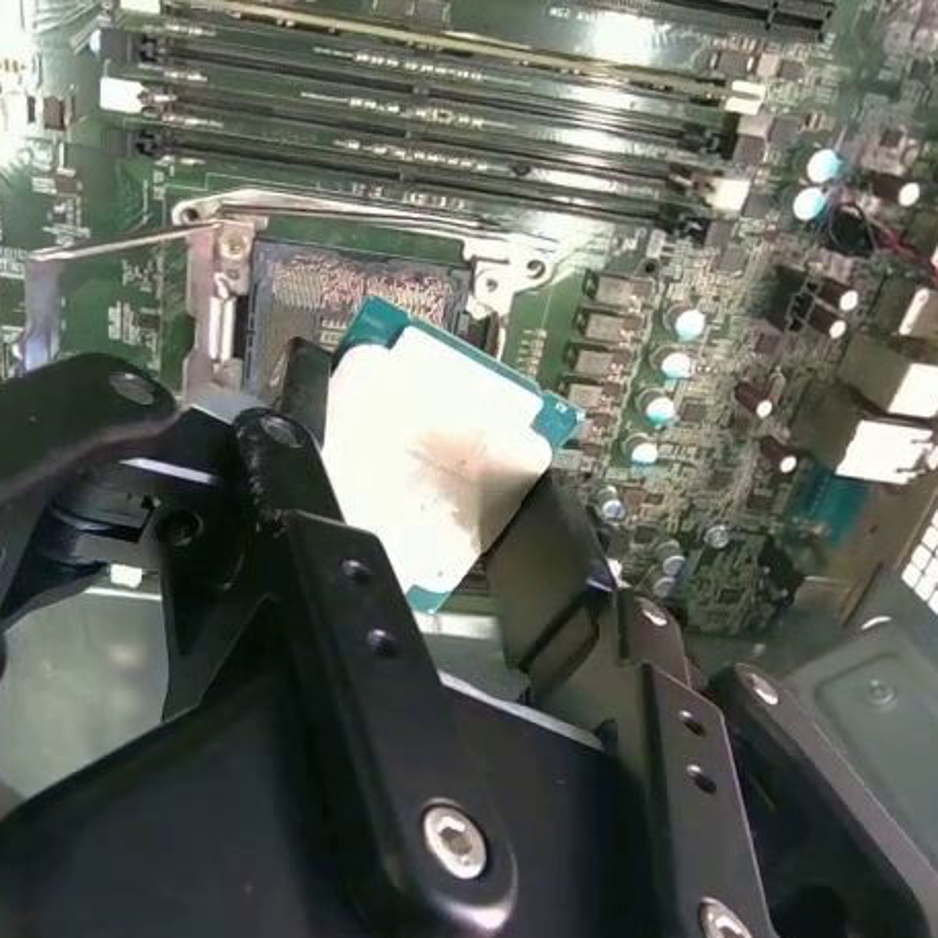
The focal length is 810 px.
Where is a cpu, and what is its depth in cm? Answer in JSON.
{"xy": [434, 462], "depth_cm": 14.6}
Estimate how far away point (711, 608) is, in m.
0.286
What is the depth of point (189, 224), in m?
0.209
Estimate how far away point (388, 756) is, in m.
0.066
